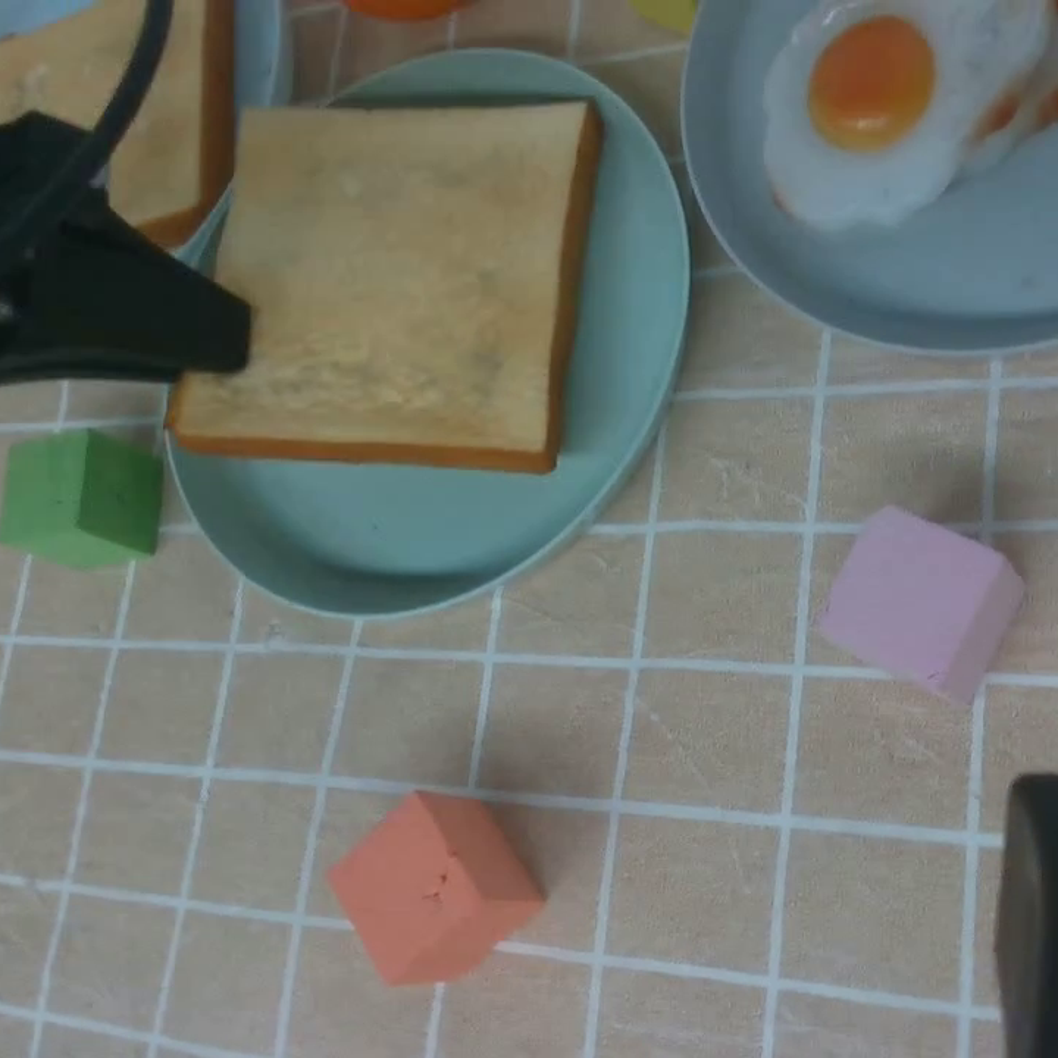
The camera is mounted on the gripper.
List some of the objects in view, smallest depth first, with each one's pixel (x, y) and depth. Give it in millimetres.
pink block: [923, 603], 313 mm
orange object: [435, 885], 343 mm
fried egg: [873, 109], 366 mm
light green plate: [328, 538], 425 mm

